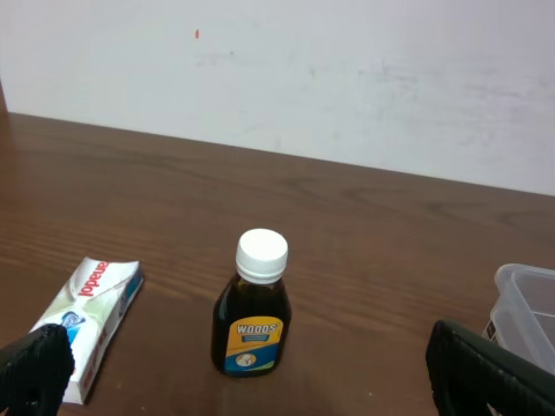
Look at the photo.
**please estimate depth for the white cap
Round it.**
9 inches

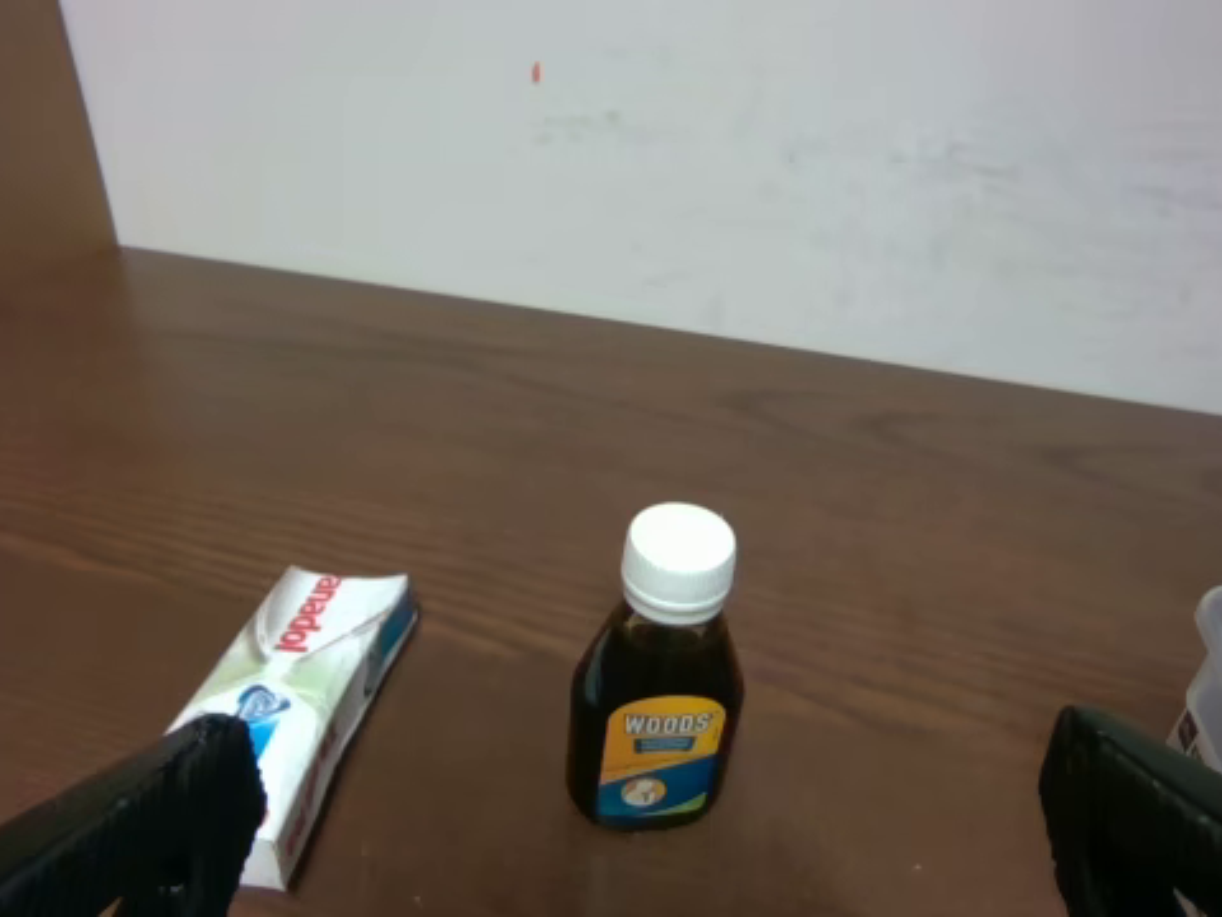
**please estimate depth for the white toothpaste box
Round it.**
11 inches

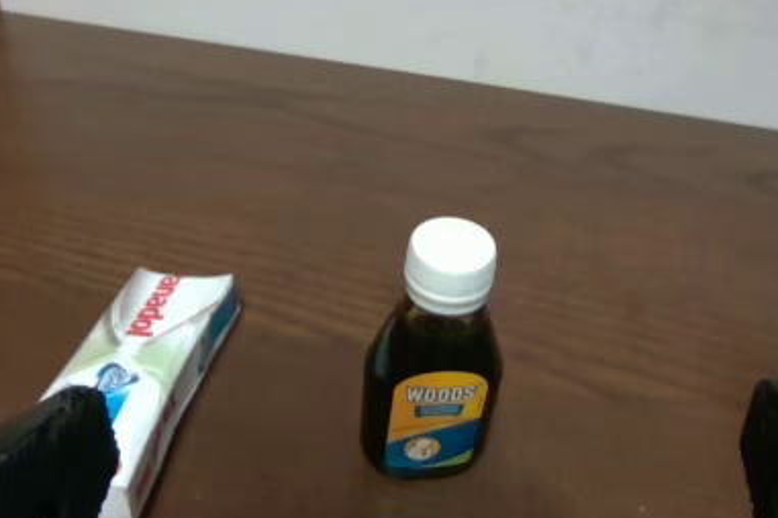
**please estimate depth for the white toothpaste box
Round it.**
11 inches

